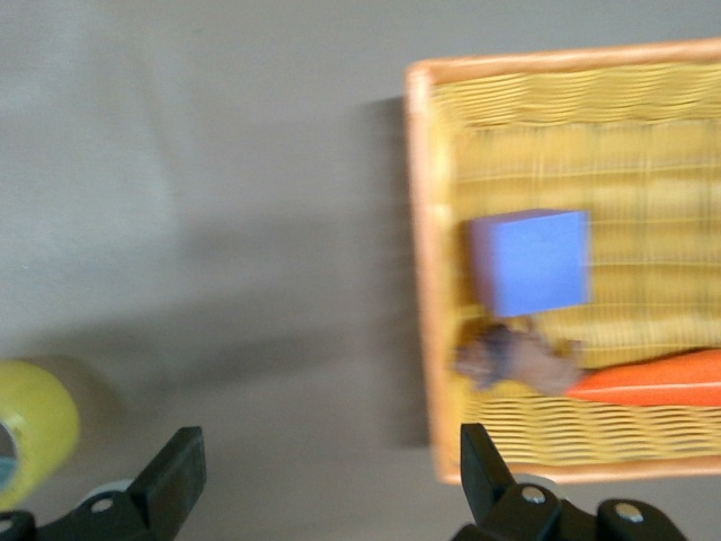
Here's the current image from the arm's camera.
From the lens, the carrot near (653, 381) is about 333 mm away.
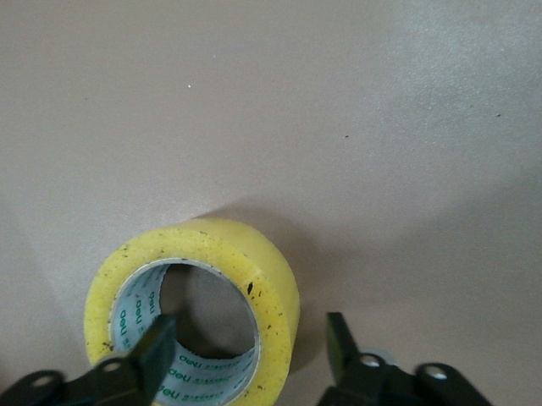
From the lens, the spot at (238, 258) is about 152 mm away.
